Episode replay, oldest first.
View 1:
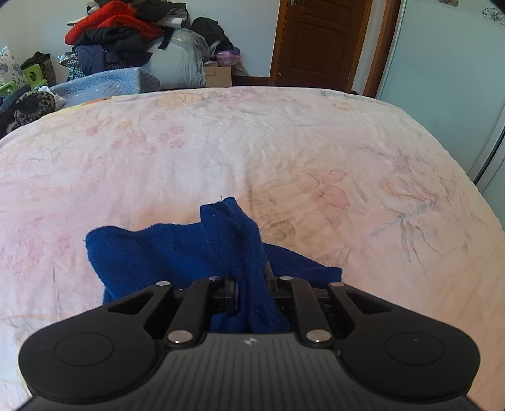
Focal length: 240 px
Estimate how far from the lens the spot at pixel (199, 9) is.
57.2 inches.

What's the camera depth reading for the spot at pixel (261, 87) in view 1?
20.4 inches.

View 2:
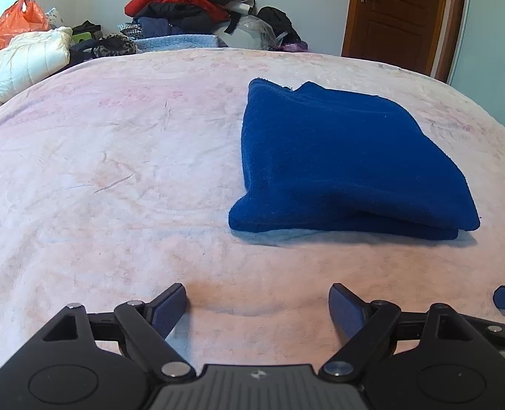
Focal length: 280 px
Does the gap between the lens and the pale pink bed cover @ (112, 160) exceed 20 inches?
No.

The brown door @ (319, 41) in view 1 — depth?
69.9 inches.

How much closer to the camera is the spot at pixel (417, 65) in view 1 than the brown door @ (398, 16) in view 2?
39.9 inches.

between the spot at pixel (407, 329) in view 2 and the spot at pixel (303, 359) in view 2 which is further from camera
The spot at pixel (303, 359) in view 2.

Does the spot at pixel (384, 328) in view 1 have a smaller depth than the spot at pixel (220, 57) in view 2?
Yes.

